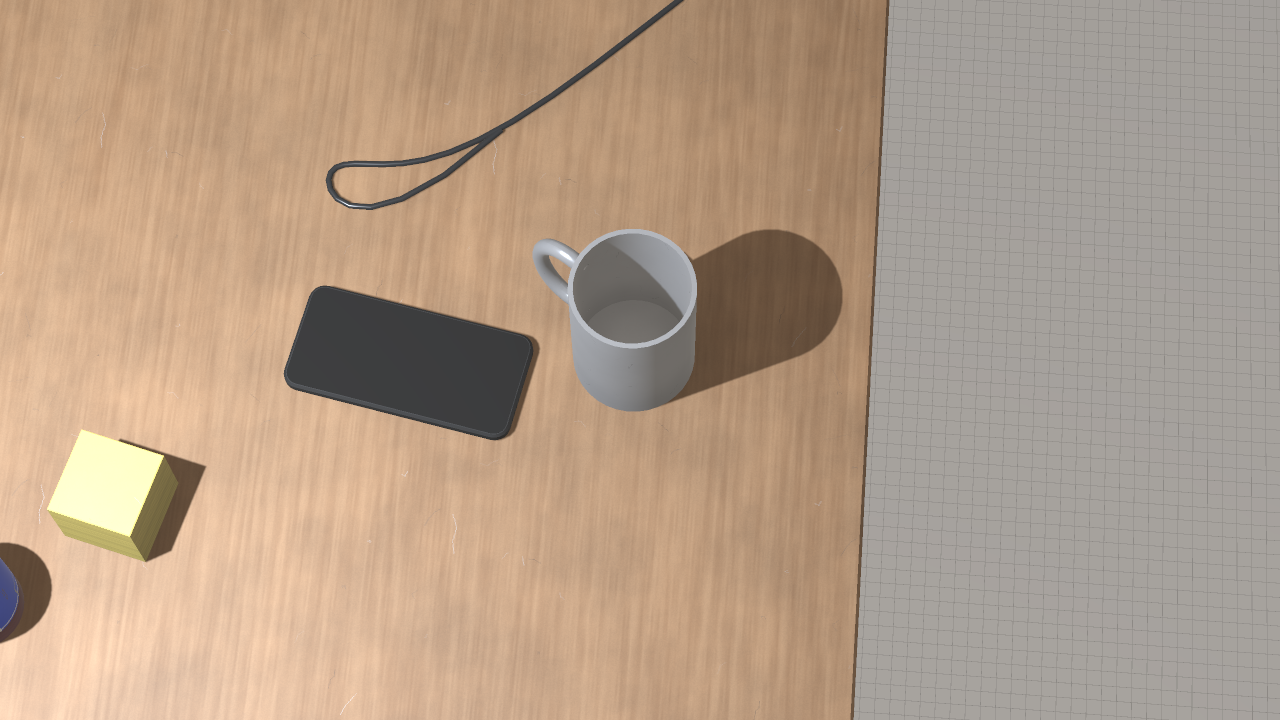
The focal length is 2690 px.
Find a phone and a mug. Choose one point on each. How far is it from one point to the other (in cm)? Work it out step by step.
Phone: pixel (409, 362), depth ≈ 164.4 cm
Mug: pixel (627, 308), depth ≈ 166.1 cm
Gap in the image plane ≈ 13.7 cm
Depth gap = 166.1 − 164.4 = 1.7 cm
Distance = √(gap in the image plane² + depth gap²) = √(13.7² + 1.7²) = 13.8 cm
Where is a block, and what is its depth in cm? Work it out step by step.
Pixel: (113, 495)
Opposite edges: (62, 474), (164, 516)
Size in the image = √((164 − 62)² + (516 − 474)²) = 110 px
True size ≈ 6.6 cm
Distance from the camera = focal length × true size / size in the image = 2690 × 6.6 / 110 = 161.4 cm
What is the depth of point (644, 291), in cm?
164.8
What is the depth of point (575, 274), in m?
1.561
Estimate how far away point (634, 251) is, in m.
1.592
